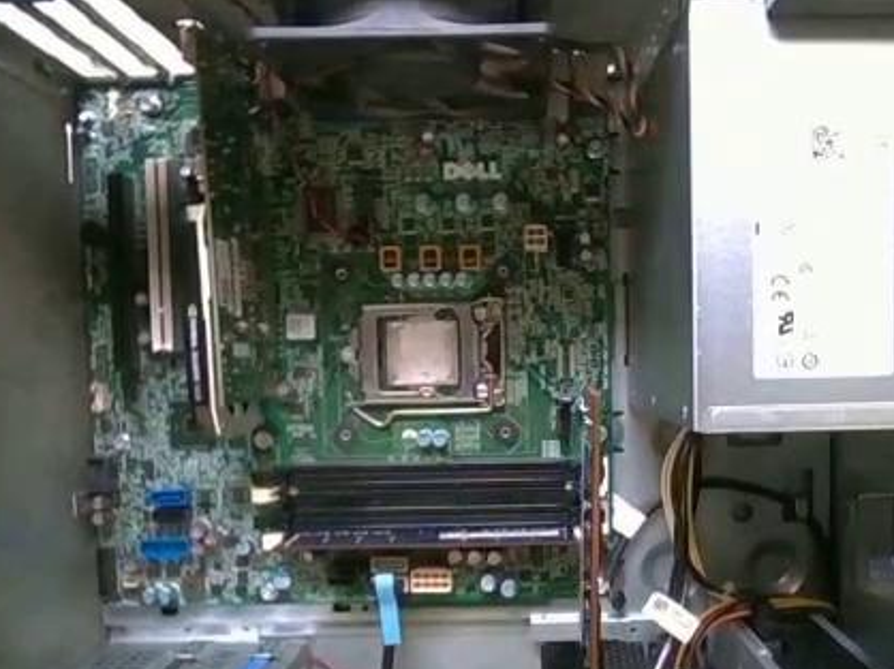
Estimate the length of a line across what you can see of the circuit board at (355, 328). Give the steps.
Real span ≈ 24.4 cm
Edge pixels: (88, 328), (610, 328)
Span in pixels = 610 − 88 = 522 px
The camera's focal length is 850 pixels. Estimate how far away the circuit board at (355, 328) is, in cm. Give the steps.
Depth = focal length × real span ÷ span in pixels = 850 × 24.4 ÷ 522 = 39.7 cm
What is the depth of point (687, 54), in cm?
25.3
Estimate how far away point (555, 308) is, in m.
0.394
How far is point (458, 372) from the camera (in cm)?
39.2
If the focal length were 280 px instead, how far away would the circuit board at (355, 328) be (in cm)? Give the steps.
Depth = focal length × real span ÷ span in pixels = 280 × 24.4 ÷ 522 = 13.1 cm
